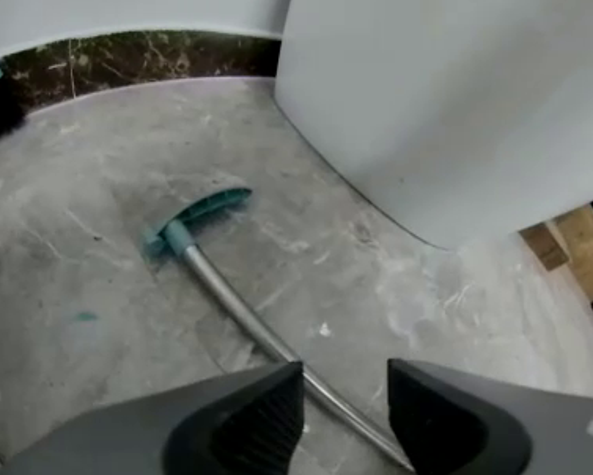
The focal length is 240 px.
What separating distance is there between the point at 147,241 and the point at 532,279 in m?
0.854

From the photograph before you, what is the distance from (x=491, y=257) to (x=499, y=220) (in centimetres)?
23.7

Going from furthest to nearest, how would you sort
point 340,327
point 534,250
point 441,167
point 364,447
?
point 534,250
point 441,167
point 340,327
point 364,447

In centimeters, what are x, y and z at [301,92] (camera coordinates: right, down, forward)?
(0.0, -23.9, 36.1)

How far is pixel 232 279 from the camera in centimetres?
22.3

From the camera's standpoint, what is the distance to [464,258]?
1.245 ft

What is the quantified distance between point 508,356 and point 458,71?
446 mm

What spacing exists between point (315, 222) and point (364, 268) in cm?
8.4

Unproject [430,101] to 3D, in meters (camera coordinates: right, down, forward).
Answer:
(0.143, -0.158, 0.219)

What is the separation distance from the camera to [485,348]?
272 millimetres

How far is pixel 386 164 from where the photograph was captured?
306mm

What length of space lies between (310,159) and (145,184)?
9.28 inches

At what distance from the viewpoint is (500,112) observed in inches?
6.80

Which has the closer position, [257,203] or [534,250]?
[257,203]

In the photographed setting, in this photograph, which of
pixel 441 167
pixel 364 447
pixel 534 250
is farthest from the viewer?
pixel 534 250

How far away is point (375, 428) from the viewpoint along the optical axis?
162 millimetres

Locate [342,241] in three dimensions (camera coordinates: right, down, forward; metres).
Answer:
(0.057, 0.005, 0.296)

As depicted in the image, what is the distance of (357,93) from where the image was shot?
0.920 ft

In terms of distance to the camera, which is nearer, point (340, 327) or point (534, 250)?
point (340, 327)

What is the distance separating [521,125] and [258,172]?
319mm

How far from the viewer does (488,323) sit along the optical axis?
0.305 metres

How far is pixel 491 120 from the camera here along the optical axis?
18.4 centimetres
